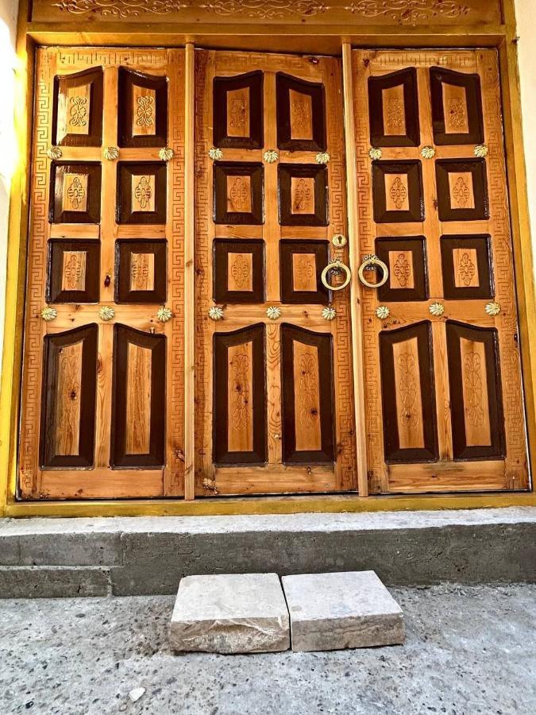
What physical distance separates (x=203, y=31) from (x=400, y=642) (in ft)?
10.2

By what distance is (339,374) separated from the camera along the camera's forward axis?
7.53ft

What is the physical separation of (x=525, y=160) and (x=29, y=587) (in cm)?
333

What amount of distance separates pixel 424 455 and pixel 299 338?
0.94 meters

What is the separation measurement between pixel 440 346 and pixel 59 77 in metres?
2.67

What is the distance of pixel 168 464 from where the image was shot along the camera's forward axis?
2.19 metres

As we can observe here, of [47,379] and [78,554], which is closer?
[78,554]

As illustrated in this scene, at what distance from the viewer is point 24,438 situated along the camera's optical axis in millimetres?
2172

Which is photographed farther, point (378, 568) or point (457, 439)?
point (457, 439)

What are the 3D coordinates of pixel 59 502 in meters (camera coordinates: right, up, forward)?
(-1.07, -0.74, 2.11)

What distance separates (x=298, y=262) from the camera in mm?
2355

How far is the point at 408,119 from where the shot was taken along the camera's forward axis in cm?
243

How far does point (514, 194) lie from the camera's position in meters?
2.32

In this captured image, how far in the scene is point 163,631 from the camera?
157 cm

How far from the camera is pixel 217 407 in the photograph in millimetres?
2254

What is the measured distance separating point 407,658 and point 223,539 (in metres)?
0.84

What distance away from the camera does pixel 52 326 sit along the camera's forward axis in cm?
224

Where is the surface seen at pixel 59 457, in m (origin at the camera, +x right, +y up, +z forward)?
(-1.11, -0.53, 2.19)

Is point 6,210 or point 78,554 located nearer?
point 78,554

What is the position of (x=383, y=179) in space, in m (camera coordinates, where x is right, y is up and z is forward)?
(0.68, 1.04, 2.39)

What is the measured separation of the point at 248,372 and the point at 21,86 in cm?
204
